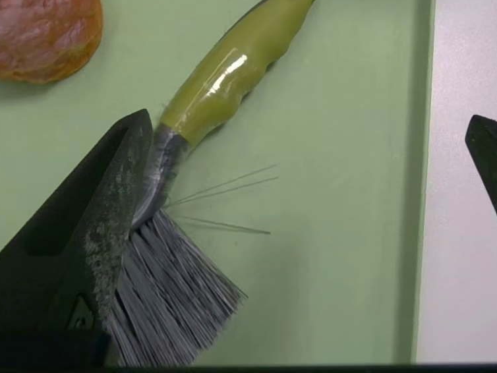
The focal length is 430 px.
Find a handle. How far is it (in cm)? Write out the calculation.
Pixel: (252, 45)
Opposite edges: (224, 35), (265, 69)
Size in the image = √((265 - 224)² + (69 - 35)²) = 53 px
Actual size ≈ 2.6 cm
Distance = focal length × actual size / size in the image = 430 × 2.6 / 53 = 21.1 cm
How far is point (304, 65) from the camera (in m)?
0.239
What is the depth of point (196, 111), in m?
0.200
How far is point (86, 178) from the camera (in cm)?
9.1
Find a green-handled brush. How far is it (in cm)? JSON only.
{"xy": [178, 299], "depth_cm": 18.2}
